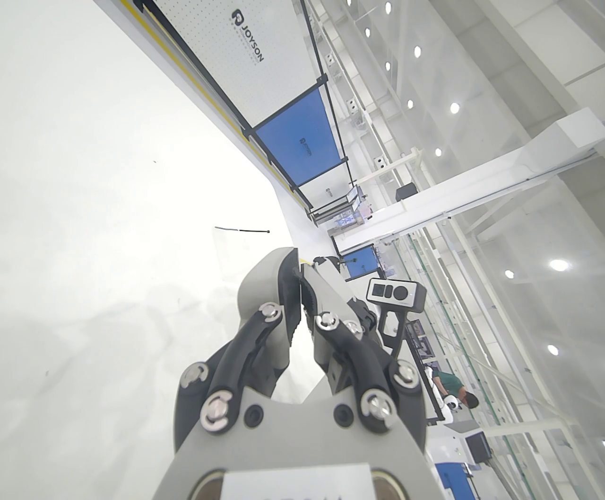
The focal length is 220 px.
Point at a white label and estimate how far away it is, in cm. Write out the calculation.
Location: (331, 481)
Opposite edges: (223, 482), (371, 482)
Size in pixels = 371 − 223 = 148 px
Physical size ≈ 3.3 cm
Depth = focal length × physical size ÷ size in pixels = 220 × 3.3 ÷ 148 = 4.9 cm
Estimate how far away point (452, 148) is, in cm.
341.2
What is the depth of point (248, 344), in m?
0.079
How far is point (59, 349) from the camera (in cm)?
12.9
